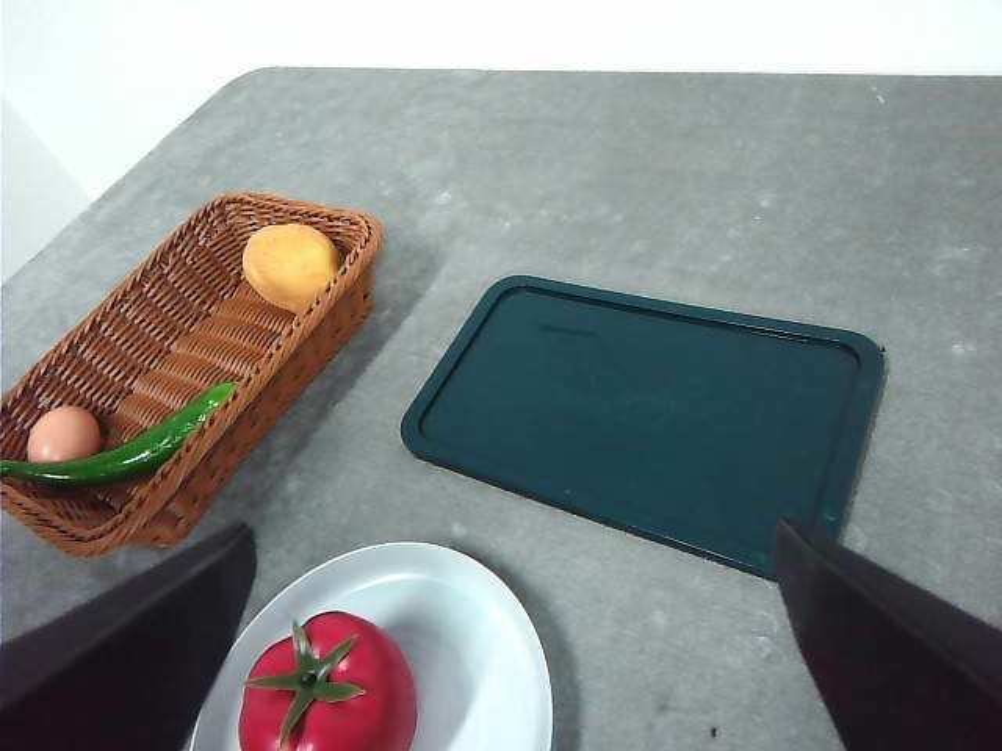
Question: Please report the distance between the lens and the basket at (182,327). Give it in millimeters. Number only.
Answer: 579

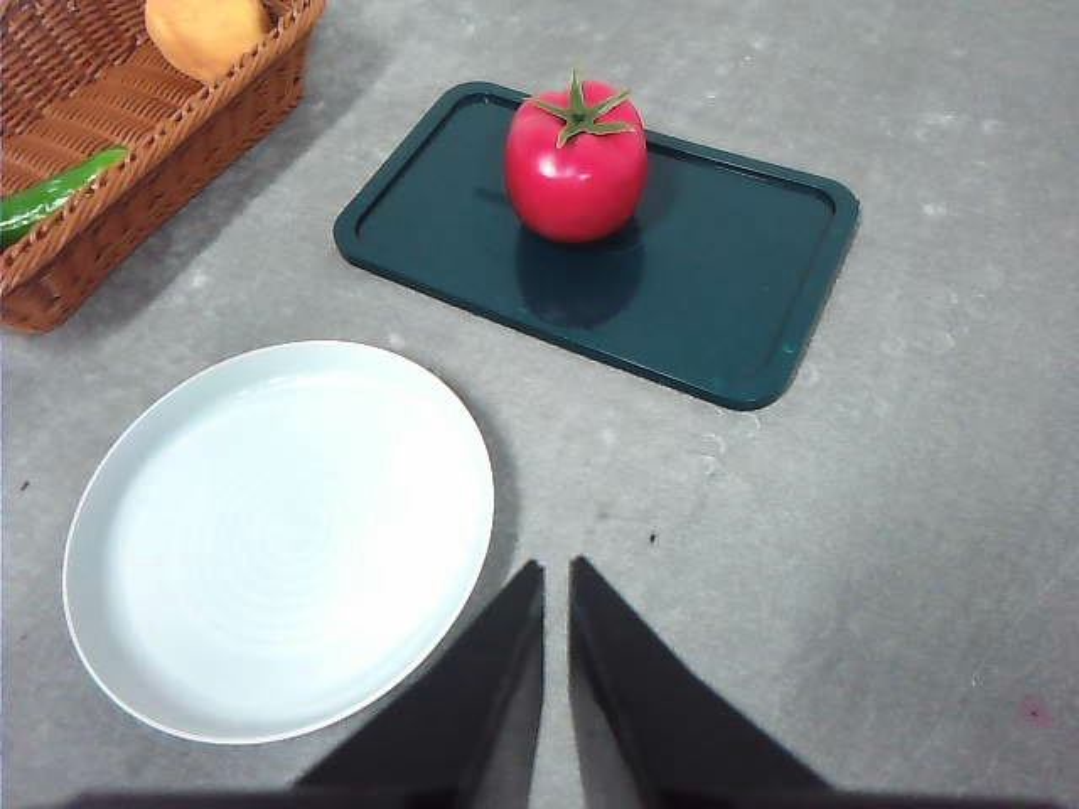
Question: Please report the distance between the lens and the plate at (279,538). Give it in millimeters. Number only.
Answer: 341

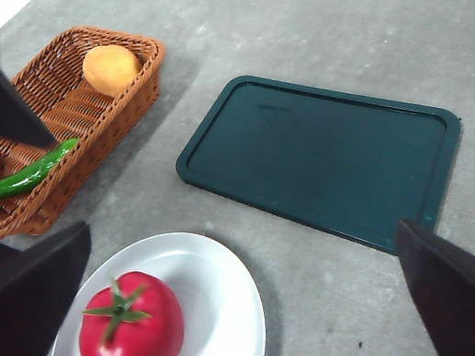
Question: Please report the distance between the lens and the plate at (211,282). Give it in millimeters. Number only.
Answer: 370

